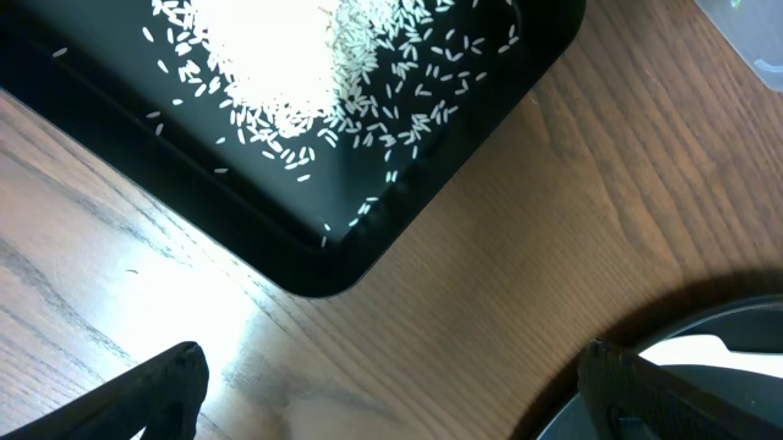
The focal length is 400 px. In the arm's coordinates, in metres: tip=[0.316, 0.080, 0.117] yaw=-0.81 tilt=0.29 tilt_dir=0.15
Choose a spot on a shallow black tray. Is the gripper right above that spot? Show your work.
Shallow black tray: at (77, 87)
Where the gripper would land: (356, 241)
Gap right in the picture: about -0.122 m
Gap up in the picture: about 0.072 m
Picture right, in the arm's axes = (cos(yaw), sin(yaw)) = (cos(-0.81), sin(-0.81)) = (0.689, -0.724)
Picture up, in the arm's axes = (-sin(yaw), cos(yaw)) = (0.724, 0.689)
Move = gap right * picture right + gap up * picture up = -0.122 * (0.689, -0.724) + 0.072 * (0.724, 0.689) = (-0.032, 0.138) m
Goal = tip + move = (0.316, 0.080) + (-0.032, 0.138) = (0.284, 0.218) m
Length of the move = sqrt((-0.032)^2 + 0.138^2) = 0.142 m
Lined up (within 0.02 m)? 0.142 >= 0.02, so no
